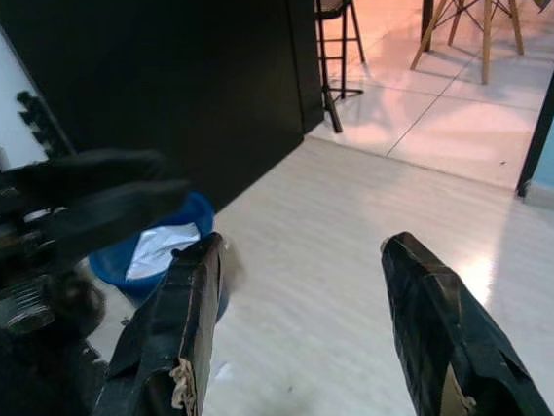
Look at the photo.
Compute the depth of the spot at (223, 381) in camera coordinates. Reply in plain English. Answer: I'd say 0.867 m.
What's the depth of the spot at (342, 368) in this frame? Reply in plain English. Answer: 0.854 m or so.
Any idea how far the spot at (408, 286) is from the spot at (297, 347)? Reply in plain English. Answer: Roughly 0.868 m.
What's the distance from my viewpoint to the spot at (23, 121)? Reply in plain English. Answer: It's about 0.905 m away.
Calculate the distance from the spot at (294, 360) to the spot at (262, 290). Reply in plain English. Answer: My estimate is 0.207 m.
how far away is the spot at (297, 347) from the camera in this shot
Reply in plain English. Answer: Around 0.902 m.
